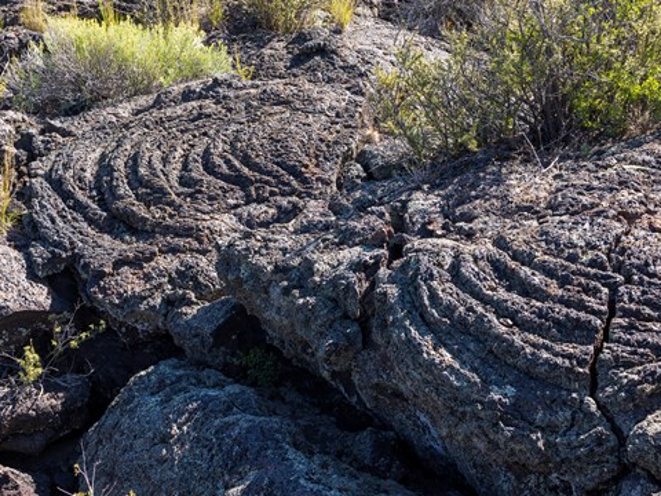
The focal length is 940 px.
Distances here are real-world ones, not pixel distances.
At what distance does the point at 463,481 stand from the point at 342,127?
2734mm

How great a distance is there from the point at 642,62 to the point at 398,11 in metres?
4.18

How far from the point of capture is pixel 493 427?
370 cm

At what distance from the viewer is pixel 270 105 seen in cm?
635

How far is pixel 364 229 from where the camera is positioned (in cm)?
469

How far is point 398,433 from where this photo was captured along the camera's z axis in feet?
14.0

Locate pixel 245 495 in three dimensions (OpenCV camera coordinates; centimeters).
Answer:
(-35, 102, 389)

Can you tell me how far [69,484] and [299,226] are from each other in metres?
1.81

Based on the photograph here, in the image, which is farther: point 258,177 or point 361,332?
point 258,177

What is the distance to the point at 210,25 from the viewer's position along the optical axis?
335 inches

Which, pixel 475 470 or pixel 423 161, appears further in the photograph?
pixel 423 161

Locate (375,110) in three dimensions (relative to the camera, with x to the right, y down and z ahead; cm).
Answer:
(30, -92, 631)

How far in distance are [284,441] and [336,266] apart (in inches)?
34.7

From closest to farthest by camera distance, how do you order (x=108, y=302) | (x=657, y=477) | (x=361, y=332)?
(x=657, y=477)
(x=361, y=332)
(x=108, y=302)

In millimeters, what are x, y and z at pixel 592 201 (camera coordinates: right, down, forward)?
(1218, -214, 4341)

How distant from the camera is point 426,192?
5.01 metres

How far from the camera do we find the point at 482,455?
3.83m

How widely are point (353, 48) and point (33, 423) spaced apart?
12.3 ft

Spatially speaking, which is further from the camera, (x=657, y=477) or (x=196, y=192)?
(x=196, y=192)

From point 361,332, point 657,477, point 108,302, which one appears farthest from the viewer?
point 108,302

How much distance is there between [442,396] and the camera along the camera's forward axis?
385 centimetres

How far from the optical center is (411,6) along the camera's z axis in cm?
879

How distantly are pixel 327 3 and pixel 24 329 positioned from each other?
4.23 m
